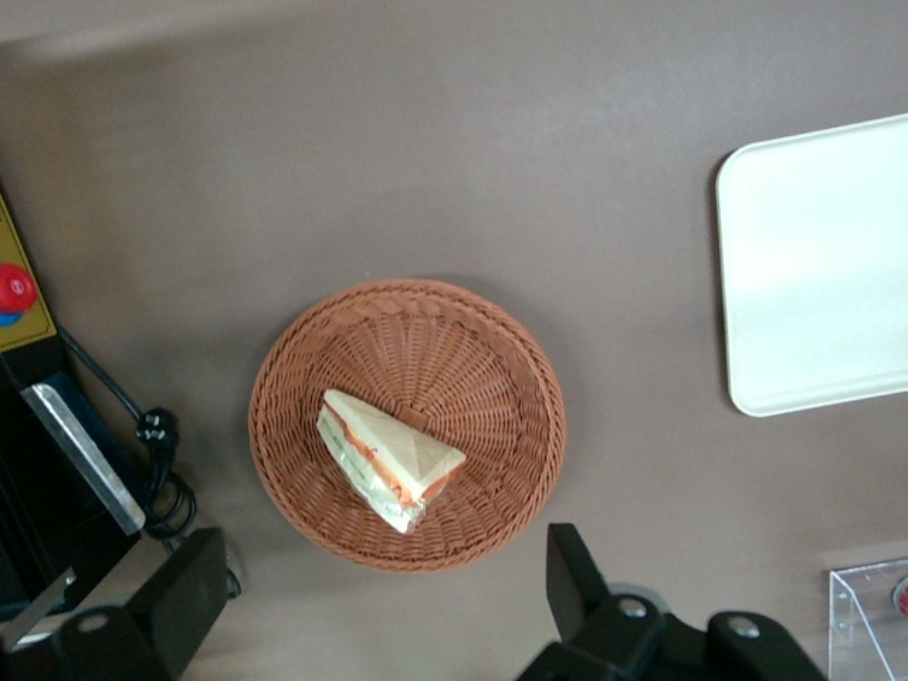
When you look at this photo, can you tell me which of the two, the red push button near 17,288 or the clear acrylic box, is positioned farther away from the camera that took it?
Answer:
the clear acrylic box
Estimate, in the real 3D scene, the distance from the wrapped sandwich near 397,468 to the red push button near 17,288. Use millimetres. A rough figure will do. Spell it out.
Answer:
three hundred fifty-four millimetres
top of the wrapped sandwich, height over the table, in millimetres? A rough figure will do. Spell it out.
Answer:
one hundred twenty-eight millimetres
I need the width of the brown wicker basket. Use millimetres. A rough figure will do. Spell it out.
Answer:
two hundred ninety-one millimetres
